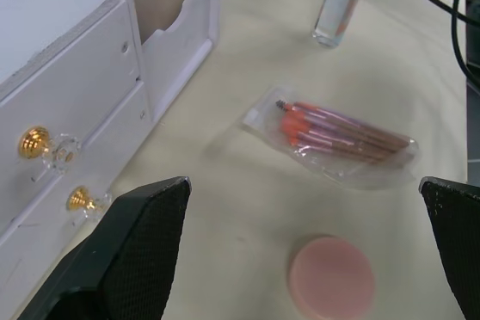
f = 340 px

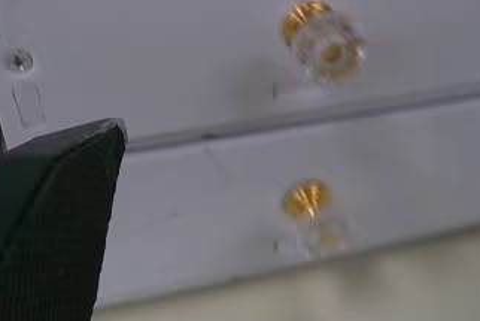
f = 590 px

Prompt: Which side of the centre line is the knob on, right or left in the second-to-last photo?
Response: left

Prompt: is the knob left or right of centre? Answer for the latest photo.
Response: right

